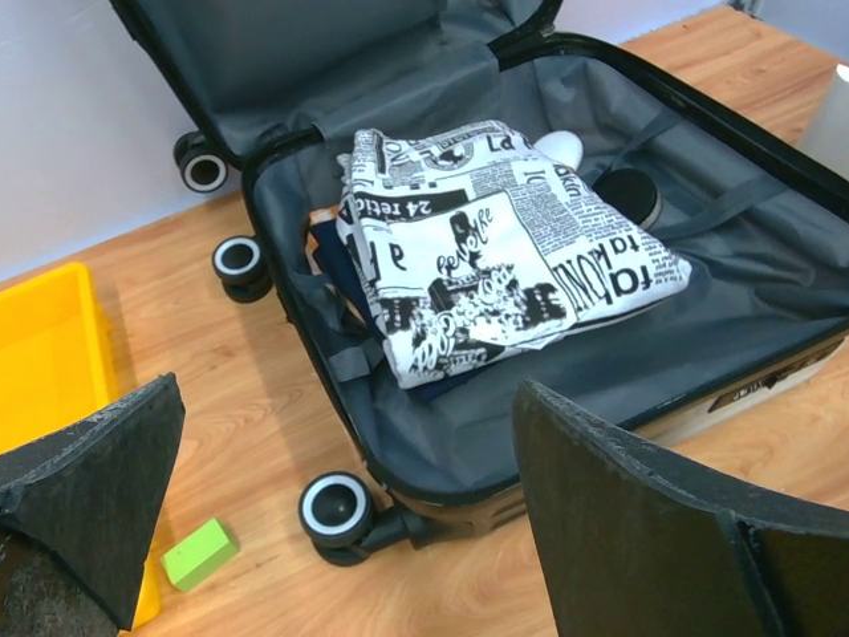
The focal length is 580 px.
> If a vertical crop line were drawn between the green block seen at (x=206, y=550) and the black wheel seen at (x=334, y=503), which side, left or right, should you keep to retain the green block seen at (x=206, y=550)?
left
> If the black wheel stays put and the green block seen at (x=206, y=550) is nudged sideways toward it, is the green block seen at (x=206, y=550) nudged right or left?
right
